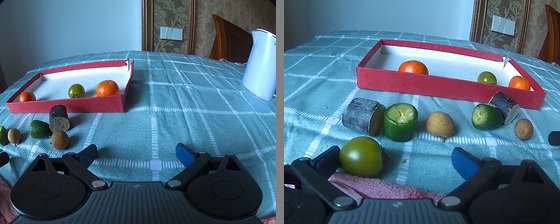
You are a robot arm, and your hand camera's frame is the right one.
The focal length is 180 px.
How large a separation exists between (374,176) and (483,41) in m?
0.973

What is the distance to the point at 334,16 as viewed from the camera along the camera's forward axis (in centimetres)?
73.5

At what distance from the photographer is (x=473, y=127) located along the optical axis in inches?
8.51

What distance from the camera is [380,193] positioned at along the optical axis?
0.115 meters

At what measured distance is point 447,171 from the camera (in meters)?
0.157

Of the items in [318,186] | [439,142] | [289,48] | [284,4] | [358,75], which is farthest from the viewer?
[289,48]

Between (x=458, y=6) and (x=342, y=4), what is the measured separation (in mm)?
596

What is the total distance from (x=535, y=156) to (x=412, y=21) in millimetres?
858

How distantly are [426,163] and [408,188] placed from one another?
0.129 ft

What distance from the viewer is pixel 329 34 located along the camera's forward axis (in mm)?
586

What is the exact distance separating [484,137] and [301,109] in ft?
0.739

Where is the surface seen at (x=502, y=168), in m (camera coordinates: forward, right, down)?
(0.094, 0.047, 0.032)

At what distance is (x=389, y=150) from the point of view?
16.8cm

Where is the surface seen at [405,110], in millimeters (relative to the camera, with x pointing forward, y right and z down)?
(176, -16, -1)

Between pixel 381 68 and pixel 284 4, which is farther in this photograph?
pixel 284 4

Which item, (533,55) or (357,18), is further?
(533,55)

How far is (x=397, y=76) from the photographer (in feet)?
0.797

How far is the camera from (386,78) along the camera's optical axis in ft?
0.805

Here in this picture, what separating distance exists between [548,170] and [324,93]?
1.008 ft

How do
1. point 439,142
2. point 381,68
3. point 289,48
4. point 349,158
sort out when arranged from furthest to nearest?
1. point 289,48
2. point 381,68
3. point 439,142
4. point 349,158

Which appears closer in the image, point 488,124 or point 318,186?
point 318,186

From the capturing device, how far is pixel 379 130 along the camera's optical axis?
186mm

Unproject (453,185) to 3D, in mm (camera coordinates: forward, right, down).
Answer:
(146, 28, 62)
